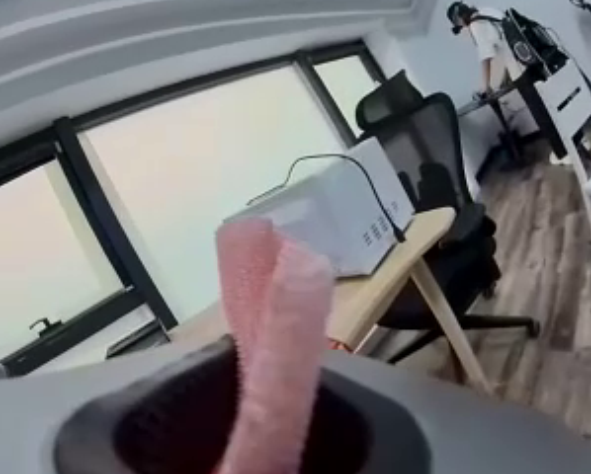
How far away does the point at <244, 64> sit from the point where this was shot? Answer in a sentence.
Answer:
It's about 5.8 ft away.
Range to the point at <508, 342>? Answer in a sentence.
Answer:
That's 3.7 ft.
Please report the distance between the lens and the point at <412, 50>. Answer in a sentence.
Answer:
It's roughly 8.6 ft from the lens.
